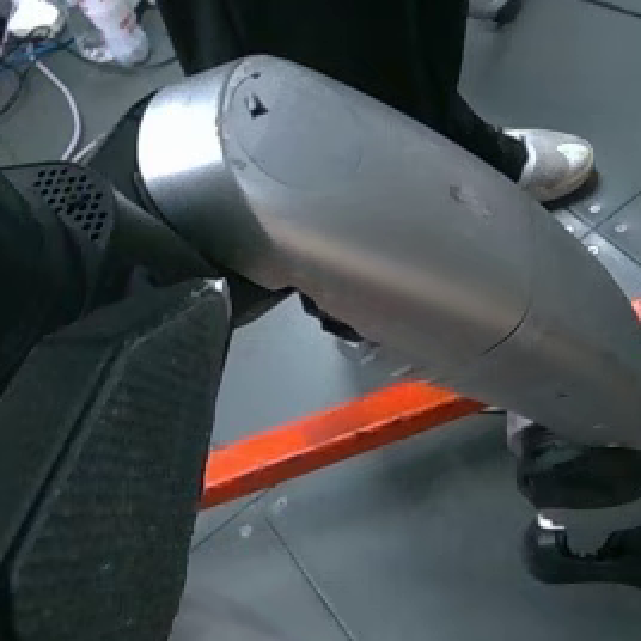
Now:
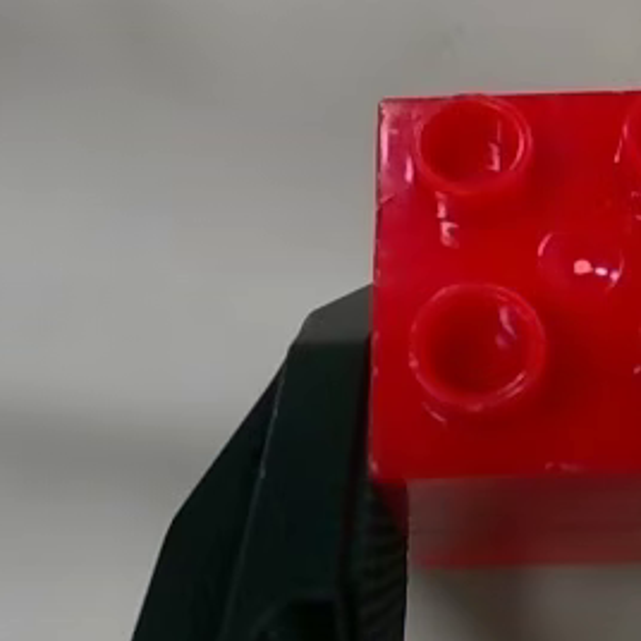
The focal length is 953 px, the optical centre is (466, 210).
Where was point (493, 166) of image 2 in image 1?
out of view
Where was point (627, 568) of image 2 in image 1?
out of view
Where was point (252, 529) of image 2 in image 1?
on the gripper
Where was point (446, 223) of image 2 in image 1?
out of view
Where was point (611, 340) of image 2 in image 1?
out of view
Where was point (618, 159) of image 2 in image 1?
out of view
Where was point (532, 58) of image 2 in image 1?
out of view
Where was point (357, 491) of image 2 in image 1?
on the gripper
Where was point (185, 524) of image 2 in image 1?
on the gripper
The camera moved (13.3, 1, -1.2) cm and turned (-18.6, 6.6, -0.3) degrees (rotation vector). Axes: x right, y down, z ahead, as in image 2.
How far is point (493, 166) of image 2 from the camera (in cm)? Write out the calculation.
In image 1: out of view, so can't triangulate
Depth ≈ 7.4 cm
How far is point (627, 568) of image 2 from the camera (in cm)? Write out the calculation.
In image 1: out of view, so can't triangulate
Depth ≈ 8.9 cm
